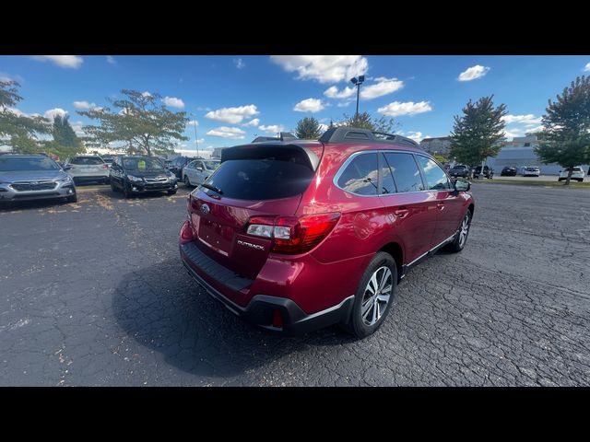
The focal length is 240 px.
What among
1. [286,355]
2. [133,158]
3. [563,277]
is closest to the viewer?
[286,355]

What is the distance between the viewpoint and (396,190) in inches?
102

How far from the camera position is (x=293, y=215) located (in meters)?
1.69

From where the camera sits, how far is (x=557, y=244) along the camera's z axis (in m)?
5.05

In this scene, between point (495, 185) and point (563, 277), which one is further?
point (495, 185)

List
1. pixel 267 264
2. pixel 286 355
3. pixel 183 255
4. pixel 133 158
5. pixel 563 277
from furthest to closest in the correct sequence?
pixel 133 158, pixel 563 277, pixel 183 255, pixel 286 355, pixel 267 264

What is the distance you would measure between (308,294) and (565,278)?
169 inches

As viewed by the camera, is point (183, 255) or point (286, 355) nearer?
point (286, 355)

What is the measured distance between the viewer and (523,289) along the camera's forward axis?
323 cm

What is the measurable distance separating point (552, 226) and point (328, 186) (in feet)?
26.6

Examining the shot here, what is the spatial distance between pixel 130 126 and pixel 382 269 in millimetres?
32474

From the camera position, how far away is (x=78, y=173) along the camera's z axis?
42.2 ft

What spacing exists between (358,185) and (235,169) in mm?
1243

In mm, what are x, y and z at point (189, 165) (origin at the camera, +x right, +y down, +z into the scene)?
(-6079, -3212, 13891)

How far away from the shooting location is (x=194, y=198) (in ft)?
8.64

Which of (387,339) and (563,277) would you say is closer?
(387,339)

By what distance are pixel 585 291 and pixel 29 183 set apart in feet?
40.7

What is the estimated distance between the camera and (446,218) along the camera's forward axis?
354cm

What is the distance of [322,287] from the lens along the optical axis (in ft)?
5.96

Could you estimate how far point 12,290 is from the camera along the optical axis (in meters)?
3.02

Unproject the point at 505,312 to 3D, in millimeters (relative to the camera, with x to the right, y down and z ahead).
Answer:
(2386, 1039, 2732)

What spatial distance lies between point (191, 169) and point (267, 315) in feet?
44.0

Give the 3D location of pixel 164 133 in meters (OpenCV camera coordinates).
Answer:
(-15.30, -10.22, 28.30)
